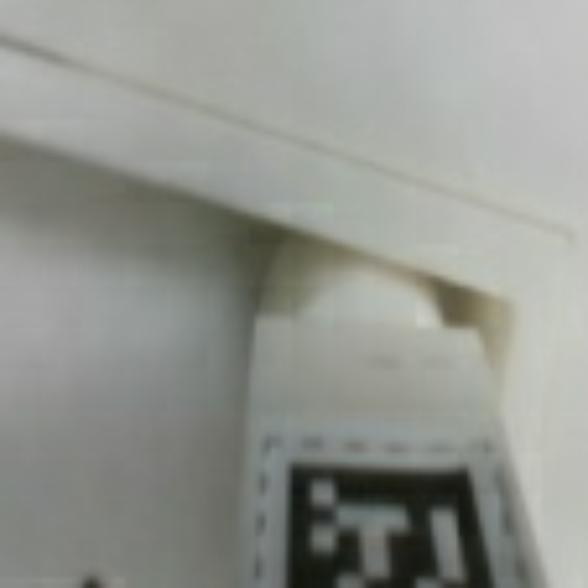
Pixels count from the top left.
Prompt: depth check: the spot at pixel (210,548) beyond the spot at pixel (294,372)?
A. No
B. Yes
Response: B

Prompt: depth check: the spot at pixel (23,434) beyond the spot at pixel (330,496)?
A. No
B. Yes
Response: B

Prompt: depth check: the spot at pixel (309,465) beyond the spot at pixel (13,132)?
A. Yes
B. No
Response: B

